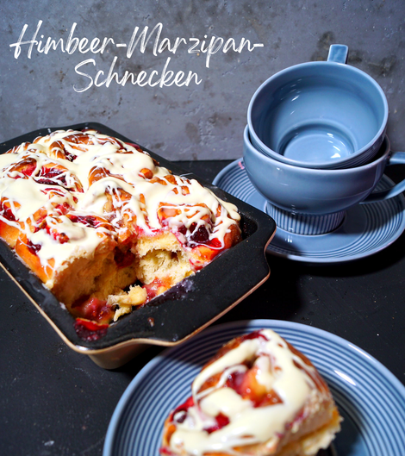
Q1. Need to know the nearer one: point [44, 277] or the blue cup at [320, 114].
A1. Point [44, 277]

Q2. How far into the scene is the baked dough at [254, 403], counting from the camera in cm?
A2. Roughly 27.3 cm

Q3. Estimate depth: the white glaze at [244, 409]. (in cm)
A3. Roughly 27.2 cm

